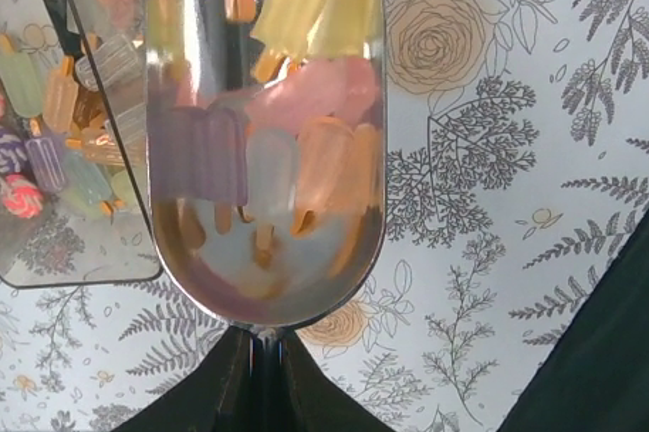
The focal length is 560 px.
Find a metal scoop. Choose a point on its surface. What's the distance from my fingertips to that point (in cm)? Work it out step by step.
Where the fingertips would meet: pixel (262, 335), depth ≈ 14.9 cm
Metal scoop: pixel (267, 110), depth ≈ 13.3 cm
Ahead = object depth - fingertip depth = 13.3 - 14.9 = -1.6 cm
Right of the fingertips ≈ 0.1 cm
Down from the fingertips ≈ -5.6 cm
Straight-line distance = √(ahead² + right² + down²) = √((-1.6)² + 0.1² + (-5.6)²) = 5.8 cm
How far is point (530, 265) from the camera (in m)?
0.256
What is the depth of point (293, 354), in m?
0.116
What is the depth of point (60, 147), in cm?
26.0
